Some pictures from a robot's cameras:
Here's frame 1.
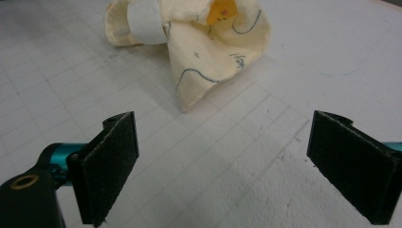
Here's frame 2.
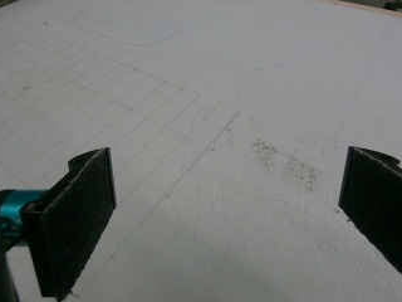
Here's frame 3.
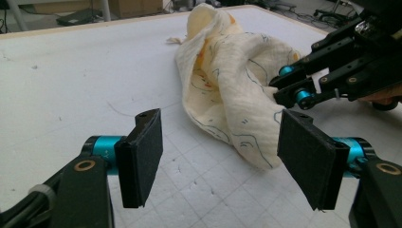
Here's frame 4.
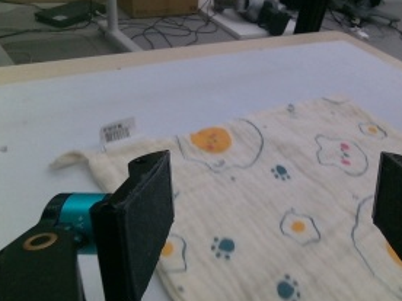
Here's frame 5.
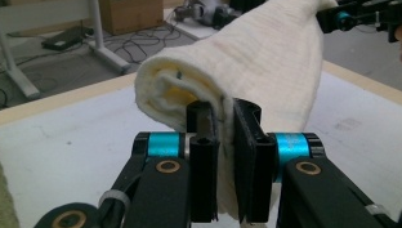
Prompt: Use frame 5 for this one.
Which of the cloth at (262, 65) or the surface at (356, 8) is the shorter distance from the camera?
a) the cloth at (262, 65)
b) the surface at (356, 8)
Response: a

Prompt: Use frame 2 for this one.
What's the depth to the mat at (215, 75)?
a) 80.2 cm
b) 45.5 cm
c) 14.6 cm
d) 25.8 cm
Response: d

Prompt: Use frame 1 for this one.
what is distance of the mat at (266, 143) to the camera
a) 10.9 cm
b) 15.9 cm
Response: b

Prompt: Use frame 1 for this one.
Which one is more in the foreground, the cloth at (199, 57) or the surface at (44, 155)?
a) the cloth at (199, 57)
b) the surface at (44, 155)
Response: b

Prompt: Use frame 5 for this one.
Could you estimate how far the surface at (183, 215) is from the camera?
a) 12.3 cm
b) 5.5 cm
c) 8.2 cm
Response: b

